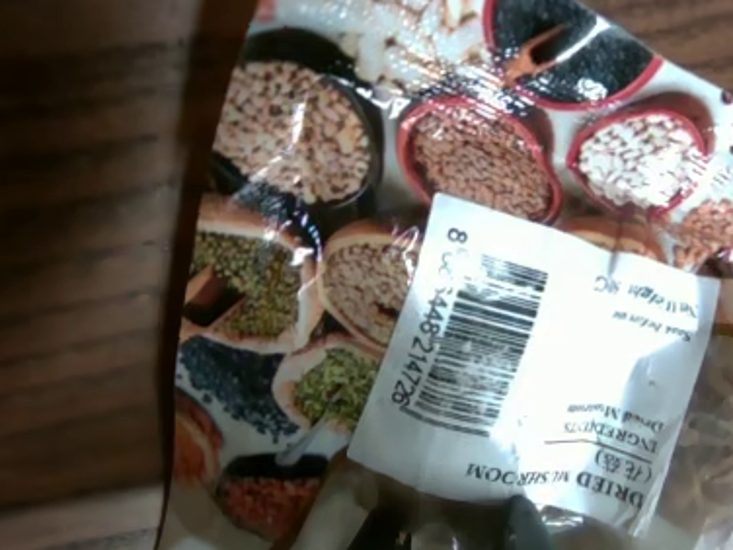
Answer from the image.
- Would a ruler show the white barcode label at 546,355 as wider than 4.4 inches? Reply YES or NO.
= NO
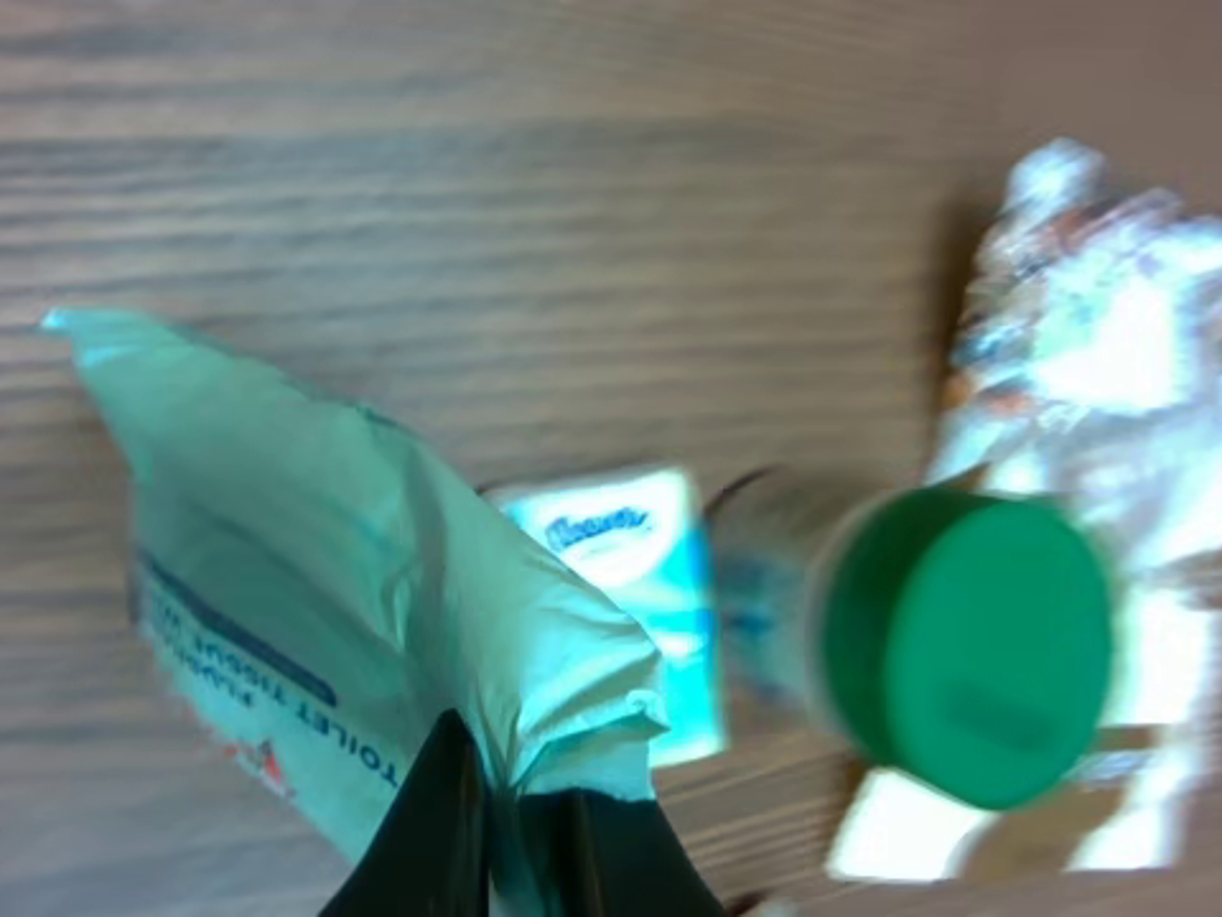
- Would a ruler show the green-lidded jar at 912,602 as wider than 5.3 inches? Reply YES or NO.
= NO
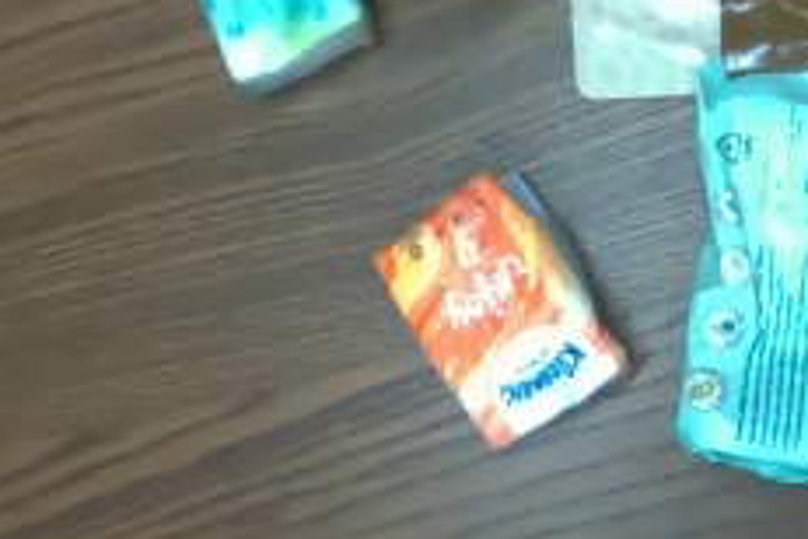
- Would a ruler show the orange snack packet at 480,271 as wider than 0.9 inches? Reply YES or NO.
= YES
